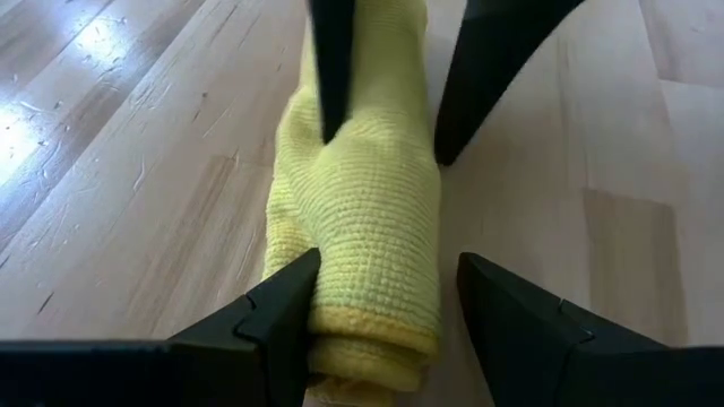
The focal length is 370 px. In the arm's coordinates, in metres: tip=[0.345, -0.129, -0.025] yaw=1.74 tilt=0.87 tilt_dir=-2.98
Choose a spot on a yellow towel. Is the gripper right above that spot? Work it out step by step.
Yellow towel: pixel (353, 204)
Going straight down, the gripper lands at: (398, 270)
Error right in the picture ~ -0.013 m
Error up in the picture ~ 0.012 m
Picture right, in the arm's axes = (cos(yaw), sin(yaw)) = (cos(1.74), sin(1.74)) = (-0.168, 0.986)
Picture up, in the arm's axes = (-sin(yaw), cos(yaw)) = (-0.986, -0.168)
Move = error right * picture right + error up * picture up = -0.013 * (-0.168, 0.986) + 0.012 * (-0.986, -0.168) = (-0.010, -0.015) m
Target = tip + move = (0.345, -0.129) + (-0.010, -0.015) = (0.335, -0.144) m
Distance to move = sqrt((-0.010)**2 + (-0.015)**2) = 0.018 m
Lined up (within 0.02 m)? 0.018 < 0.02, so yes
